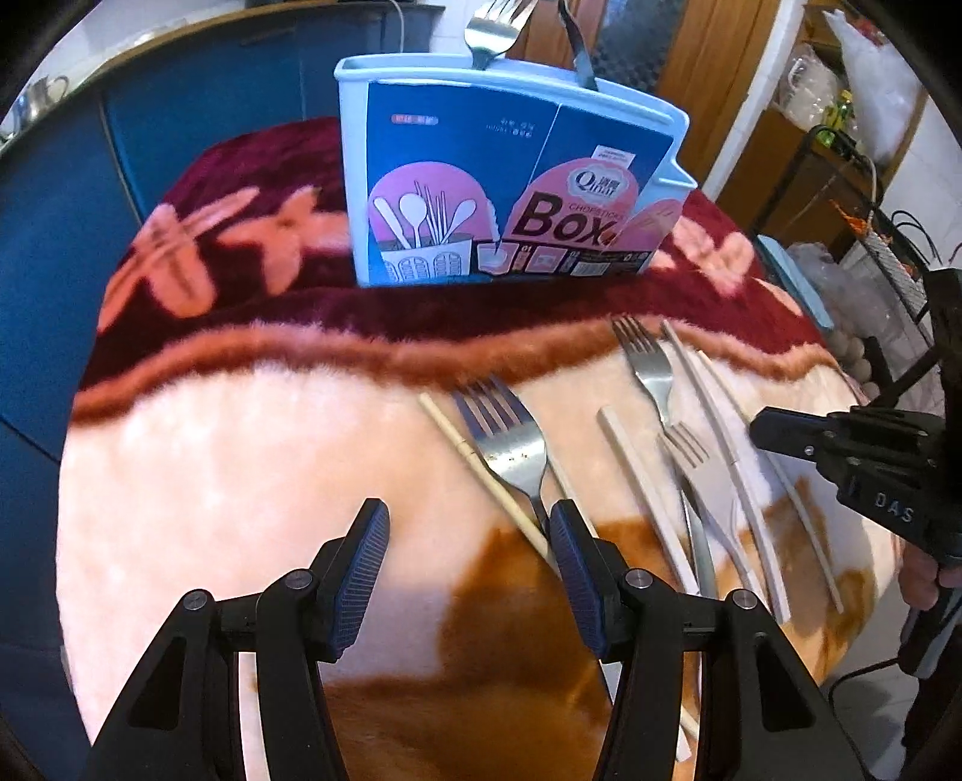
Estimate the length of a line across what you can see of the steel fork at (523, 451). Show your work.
Physical size: about 2.3 cm
Edge pixels: (489, 469), (544, 441)
Size in pixels = sqrt((544 - 489)^2 + (469 - 441)^2) = 62 px
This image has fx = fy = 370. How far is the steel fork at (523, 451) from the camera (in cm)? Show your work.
Distance = focal length * physical size / size in pixels = 370 * 2.3 / 62 = 13.7 cm
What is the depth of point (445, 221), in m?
0.14
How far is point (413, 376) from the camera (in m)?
0.15
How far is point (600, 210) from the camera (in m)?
0.15
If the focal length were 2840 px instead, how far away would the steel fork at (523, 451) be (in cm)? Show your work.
Distance = focal length * physical size / size in pixels = 2840 * 2.3 / 62 = 105.4 cm
